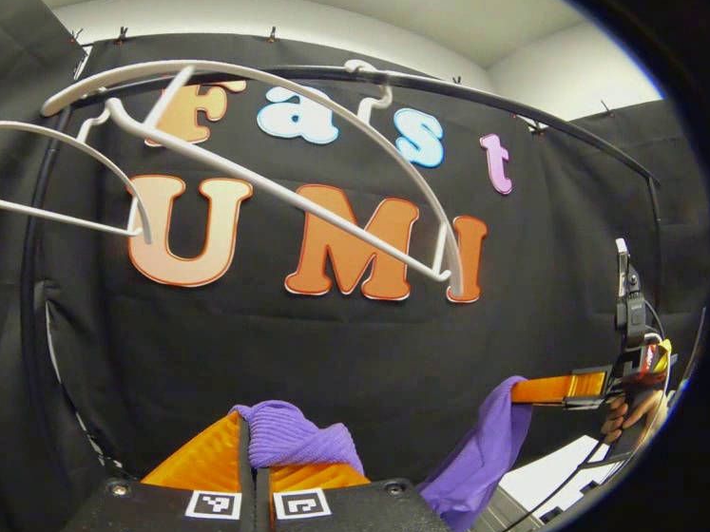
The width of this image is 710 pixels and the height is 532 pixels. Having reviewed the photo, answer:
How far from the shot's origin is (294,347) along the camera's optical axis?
0.719 meters

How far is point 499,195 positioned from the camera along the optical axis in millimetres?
952

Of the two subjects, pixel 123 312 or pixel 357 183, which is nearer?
pixel 123 312

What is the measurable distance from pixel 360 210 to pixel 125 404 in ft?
2.957

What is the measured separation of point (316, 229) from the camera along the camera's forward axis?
0.739 meters

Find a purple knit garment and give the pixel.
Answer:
(474, 463)

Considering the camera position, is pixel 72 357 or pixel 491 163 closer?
pixel 72 357

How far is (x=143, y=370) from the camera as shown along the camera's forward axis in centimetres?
59.0

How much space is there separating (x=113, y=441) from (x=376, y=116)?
1.406 metres

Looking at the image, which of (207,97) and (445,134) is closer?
(207,97)

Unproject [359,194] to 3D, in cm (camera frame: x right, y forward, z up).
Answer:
(1.9, 77.8, 21.0)

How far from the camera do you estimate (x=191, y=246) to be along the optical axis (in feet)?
2.069

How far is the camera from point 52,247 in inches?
18.47

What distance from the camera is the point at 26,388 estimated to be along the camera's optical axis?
32.9 cm

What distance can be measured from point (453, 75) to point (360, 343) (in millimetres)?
1367

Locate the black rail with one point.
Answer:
(505,104)

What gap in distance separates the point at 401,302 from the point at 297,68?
0.700 meters

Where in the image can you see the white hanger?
[277,159]

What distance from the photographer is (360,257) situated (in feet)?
2.553

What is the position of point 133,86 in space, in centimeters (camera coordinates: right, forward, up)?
(-21.0, 20.2, 22.3)
